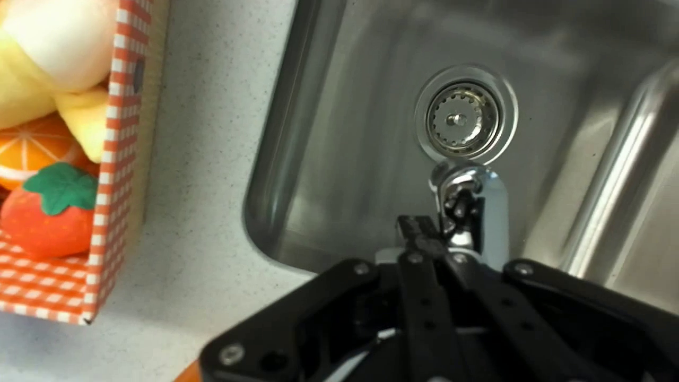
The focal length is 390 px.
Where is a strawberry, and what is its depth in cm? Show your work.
Location: (48, 207)
Opposite edges: (42, 256), (52, 164)
Apparent size = √((52 - 42)² + (256 - 164)²) = 93 px
Actual size ≈ 5.2 cm
Distance from the camera = focal length × actual size / apparent size = 390 × 5.2 / 93 = 21.8 cm
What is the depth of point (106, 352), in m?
0.313
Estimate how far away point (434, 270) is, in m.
0.121
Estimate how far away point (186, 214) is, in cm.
29.3
